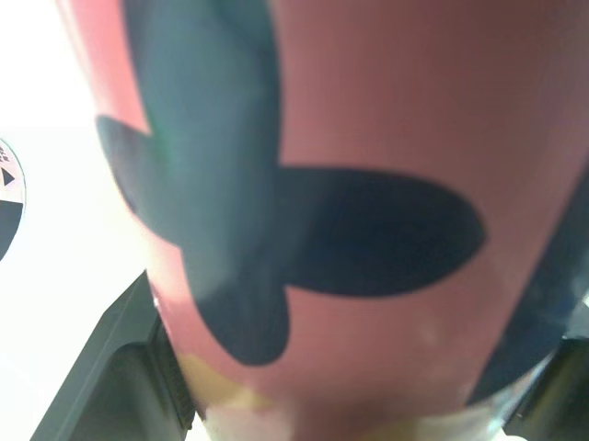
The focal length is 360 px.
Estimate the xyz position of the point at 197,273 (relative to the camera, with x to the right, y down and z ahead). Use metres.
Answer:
(-0.019, 0.010, 0.068)

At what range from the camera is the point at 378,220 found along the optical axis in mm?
54

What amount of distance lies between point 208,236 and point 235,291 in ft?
0.038

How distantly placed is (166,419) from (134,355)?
0.017 m

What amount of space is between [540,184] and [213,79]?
50mm

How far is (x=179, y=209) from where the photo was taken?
0.204 ft

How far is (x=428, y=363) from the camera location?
0.068m

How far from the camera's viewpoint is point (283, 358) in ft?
0.231

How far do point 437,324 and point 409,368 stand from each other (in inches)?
0.46

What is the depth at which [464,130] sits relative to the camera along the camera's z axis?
0.158 feet

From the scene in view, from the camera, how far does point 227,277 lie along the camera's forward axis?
0.065 meters

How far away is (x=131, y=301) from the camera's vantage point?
0.229 feet

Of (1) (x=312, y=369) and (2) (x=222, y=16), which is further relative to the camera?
(1) (x=312, y=369)

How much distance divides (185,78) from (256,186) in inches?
0.72

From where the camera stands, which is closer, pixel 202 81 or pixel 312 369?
pixel 202 81

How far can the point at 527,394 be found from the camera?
7.2cm

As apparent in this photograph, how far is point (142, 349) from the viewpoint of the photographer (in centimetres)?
6.3

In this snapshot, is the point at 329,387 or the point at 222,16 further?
the point at 329,387

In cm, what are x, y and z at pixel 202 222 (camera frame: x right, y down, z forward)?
(-1.6, 0.1, 6.2)

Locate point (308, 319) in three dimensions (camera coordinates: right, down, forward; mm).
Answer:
(2, 18, 65)
